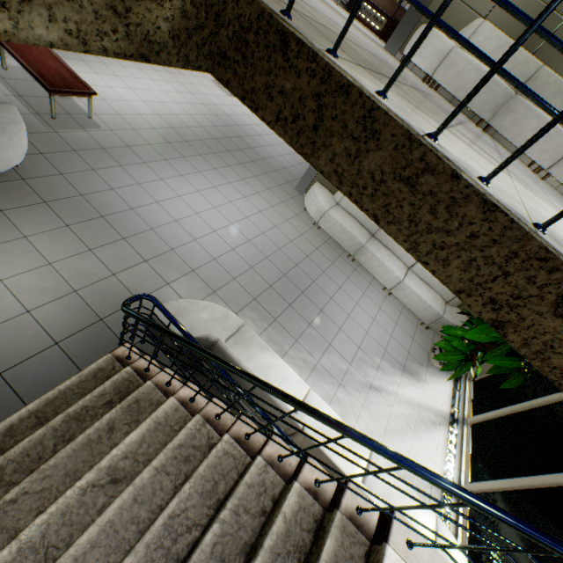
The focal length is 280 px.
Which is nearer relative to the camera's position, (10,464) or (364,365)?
(10,464)

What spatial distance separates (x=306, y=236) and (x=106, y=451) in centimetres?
550

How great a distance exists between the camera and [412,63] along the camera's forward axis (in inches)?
216

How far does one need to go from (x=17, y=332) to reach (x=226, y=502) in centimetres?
281

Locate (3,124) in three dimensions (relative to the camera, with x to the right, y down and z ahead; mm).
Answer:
(-3670, -2070, 3711)

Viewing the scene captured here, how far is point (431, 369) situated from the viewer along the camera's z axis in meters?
6.07

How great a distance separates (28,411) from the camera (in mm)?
2553

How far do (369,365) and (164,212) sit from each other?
467 cm

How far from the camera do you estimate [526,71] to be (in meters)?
4.63

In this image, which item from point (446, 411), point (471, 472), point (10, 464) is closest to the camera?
point (10, 464)

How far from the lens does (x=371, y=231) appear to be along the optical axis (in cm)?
708

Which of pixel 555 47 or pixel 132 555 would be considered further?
pixel 132 555

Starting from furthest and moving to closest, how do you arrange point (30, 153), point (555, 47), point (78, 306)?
point (30, 153)
point (78, 306)
point (555, 47)

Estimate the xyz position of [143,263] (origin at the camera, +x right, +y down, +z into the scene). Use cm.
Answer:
(-207, -27, 422)

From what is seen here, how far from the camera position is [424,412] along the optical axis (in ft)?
17.1

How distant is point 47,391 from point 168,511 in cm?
188

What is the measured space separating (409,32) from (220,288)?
5925 millimetres

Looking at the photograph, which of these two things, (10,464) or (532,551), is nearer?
(532,551)

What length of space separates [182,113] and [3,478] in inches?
312

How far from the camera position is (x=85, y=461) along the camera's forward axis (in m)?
2.28

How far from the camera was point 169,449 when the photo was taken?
7.54ft

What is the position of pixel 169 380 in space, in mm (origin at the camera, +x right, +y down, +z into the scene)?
(-1140, 1006, 2861)

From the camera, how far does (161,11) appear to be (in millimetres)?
891
